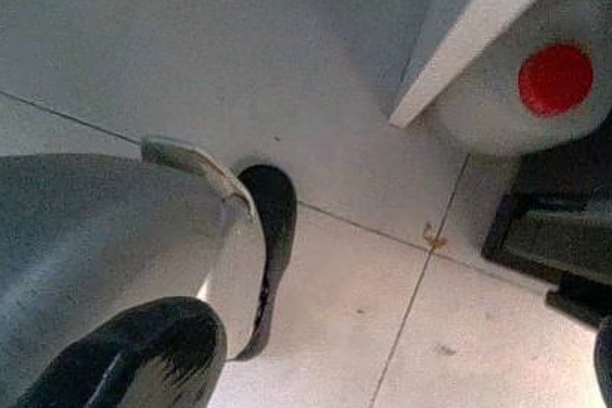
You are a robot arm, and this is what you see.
- Ignore everything else; how wide is the red cap at (554, 78)? (Unit: inches)
- The red cap at (554, 78) is approximately 2.0 in in width.
- camera to the red cap at (554, 78) distance pls
(Unit: inches)
- The red cap at (554, 78) appears at a camera distance of 15.8 in.
